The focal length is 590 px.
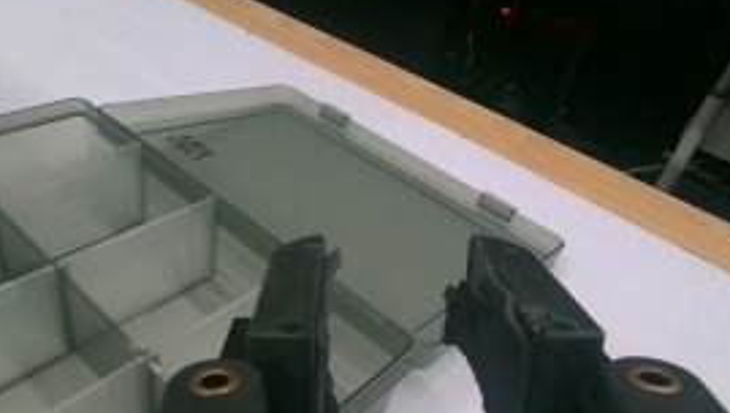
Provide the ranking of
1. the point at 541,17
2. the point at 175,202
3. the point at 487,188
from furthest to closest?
the point at 541,17 > the point at 487,188 > the point at 175,202

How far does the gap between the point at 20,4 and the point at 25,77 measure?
12.7cm

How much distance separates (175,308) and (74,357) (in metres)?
0.041

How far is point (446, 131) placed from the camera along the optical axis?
39.5 centimetres

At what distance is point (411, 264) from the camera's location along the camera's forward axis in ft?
0.898

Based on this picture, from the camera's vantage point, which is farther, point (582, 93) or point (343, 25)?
point (582, 93)

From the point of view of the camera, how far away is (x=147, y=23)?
0.459m

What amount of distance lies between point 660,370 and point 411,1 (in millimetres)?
1530

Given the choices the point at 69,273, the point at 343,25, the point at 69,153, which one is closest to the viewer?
the point at 69,273

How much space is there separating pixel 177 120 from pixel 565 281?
216mm

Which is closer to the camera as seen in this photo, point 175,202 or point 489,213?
point 175,202

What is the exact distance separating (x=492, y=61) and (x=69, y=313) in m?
1.945

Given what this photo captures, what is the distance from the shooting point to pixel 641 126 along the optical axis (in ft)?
5.876

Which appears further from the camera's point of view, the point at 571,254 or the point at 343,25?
the point at 343,25

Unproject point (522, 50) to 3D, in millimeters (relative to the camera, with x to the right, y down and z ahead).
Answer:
(514, -508, 1989)

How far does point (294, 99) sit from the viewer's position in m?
0.377

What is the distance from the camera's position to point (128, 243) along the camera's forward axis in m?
0.201

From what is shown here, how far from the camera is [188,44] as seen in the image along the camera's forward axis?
0.442 metres

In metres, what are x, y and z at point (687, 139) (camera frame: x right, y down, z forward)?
(0.795, -0.162, 1.488)

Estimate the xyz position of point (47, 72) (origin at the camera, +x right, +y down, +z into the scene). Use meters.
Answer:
(-0.201, -0.085, 0.372)

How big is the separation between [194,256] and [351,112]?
19.2 cm

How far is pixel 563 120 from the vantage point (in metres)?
1.896

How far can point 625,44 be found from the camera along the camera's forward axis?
5.476 feet
